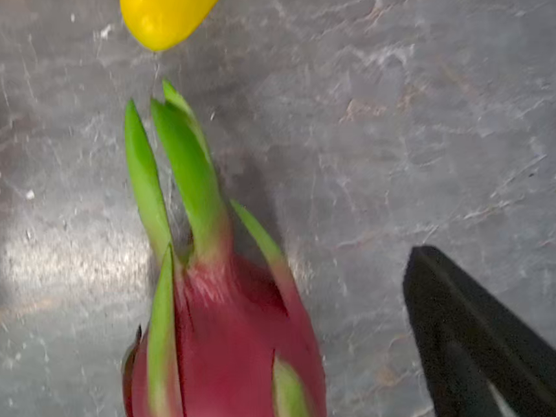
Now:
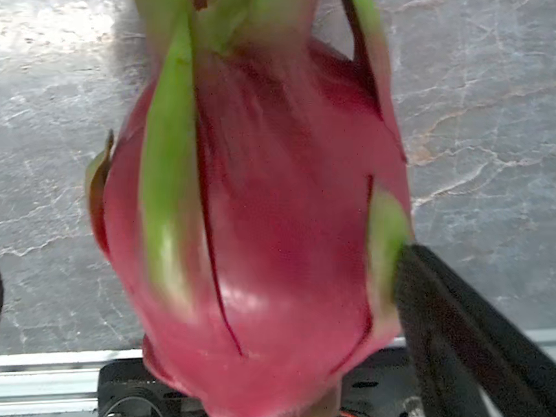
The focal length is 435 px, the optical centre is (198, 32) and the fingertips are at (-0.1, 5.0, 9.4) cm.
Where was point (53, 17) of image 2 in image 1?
[112, 253]
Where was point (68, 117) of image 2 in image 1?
[115, 330]
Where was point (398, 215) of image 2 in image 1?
[293, 377]
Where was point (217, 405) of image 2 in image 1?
out of view
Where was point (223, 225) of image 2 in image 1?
[189, 379]
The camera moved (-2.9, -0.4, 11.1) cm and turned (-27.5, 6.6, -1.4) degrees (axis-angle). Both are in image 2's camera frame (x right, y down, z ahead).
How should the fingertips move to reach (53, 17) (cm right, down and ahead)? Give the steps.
In image 1: (112, 253)
Lens distortion: small, but non-square pixels can throw off triangulation
Depth: about 14.8 cm
Right of the camera = (x - centre x) * depth / focal length = (53 - 198) * 14.8 / 435 = -4.9 cm
Down from the camera = (y - centre y) * depth / focal length = (17 - 32) * 14.8 / 435 = -0.5 cm
From the fingertips = (right, down, depth) - fingertips = (-4.9, -0.5, 14.8) - (-0.1, 5.0, 9.4) = (-4.8, -5.5, 5.4) cm
Is that point where the fingertips would close? no
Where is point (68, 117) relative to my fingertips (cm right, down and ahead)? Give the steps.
In image 1: (115, 330)
Lens distortion: small, but non-square pixels can throw off triangulation
Depth: about 16.7 cm
Right of the camera: about -5.0 cm
Down from the camera: about 3.1 cm
From the fingertips = (right, down, depth) - fingertips = (-5.0, 3.1, 16.7) - (-0.1, 5.0, 9.4) = (-4.9, -1.9, 7.3) cm
Is that point where the fingertips would close? no
